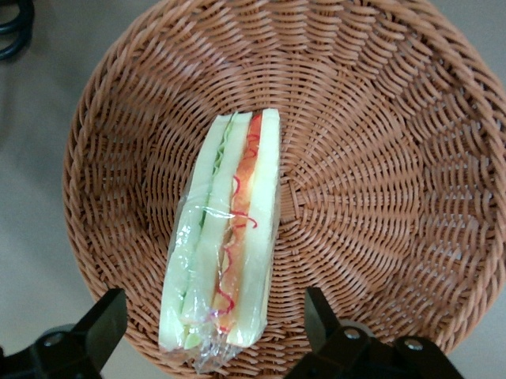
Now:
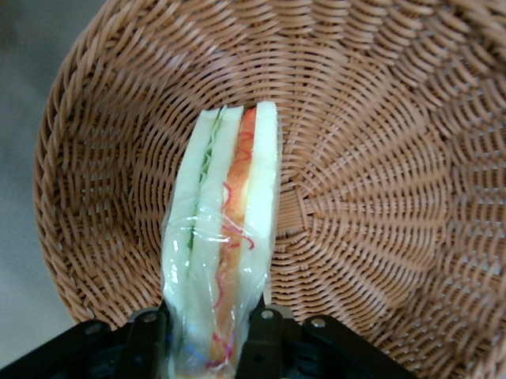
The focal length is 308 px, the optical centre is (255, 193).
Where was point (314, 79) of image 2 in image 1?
[307, 88]
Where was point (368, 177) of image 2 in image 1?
[351, 174]
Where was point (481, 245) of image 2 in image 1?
[446, 234]
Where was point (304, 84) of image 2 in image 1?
[299, 93]
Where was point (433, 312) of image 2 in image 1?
[406, 294]
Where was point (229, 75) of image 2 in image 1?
[235, 83]
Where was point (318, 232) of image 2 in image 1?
[308, 221]
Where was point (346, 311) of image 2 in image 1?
[332, 293]
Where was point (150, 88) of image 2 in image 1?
[166, 91]
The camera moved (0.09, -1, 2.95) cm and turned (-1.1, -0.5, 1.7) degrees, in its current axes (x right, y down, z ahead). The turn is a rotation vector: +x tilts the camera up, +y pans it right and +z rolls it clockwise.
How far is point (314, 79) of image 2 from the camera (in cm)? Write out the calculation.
In image 1: (307, 88)
Lens distortion: small
Without the rotation = (307, 88) rotated by (1.1, 0.5, -1.7) degrees = (307, 80)
Parallax in x = 307 - 314 = -7 px, too small to triangulate
Estimated depth ≈ 18.7 cm
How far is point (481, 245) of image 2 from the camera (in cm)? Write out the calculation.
In image 1: (446, 234)
Lens distortion: small
Without the rotation = (446, 234) rotated by (1.1, 0.5, -1.7) degrees = (450, 222)
Parallax in x = 450 - 481 = -31 px
Pixels from centre = 450 - 255 = 195 px
Depth = (focal length × move right - pixels from centre × move ahead) / parallax = (308 × 0.09 - 195 × 2.95) / (-31) = (27.72 - 575.25) / (-31) = -547.53 / (-31) = 17.7 cm
